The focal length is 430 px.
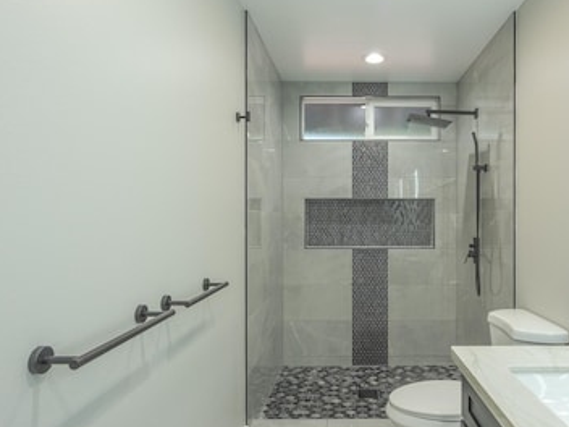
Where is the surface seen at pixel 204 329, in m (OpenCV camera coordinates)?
(-0.29, 0.45, 1.75)

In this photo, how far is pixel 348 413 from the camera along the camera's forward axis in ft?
8.48

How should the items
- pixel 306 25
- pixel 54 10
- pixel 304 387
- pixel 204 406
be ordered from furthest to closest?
pixel 304 387, pixel 306 25, pixel 204 406, pixel 54 10

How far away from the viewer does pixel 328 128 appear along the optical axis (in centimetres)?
361

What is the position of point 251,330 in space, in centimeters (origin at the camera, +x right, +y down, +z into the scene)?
(-16, 65, 246)

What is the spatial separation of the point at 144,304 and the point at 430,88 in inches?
119

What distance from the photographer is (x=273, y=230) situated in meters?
3.20

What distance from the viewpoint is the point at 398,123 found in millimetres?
3536

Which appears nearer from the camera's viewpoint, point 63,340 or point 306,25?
point 63,340

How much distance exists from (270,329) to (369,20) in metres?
2.09

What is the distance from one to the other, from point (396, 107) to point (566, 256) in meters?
2.23

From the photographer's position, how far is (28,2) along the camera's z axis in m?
0.84

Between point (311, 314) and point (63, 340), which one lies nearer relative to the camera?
point (63, 340)

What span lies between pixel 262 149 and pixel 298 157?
2.72ft

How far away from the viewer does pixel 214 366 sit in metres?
1.88

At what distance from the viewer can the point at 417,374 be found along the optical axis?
3227 mm

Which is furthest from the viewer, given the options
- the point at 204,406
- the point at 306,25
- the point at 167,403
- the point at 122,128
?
the point at 306,25

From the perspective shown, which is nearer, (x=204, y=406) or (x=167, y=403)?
(x=167, y=403)

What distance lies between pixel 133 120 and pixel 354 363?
2.90m

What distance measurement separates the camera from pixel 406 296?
3.47 meters

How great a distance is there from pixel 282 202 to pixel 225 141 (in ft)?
5.22

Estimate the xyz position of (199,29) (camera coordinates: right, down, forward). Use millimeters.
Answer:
(-299, -683, 1705)

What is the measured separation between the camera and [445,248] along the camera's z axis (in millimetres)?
3423
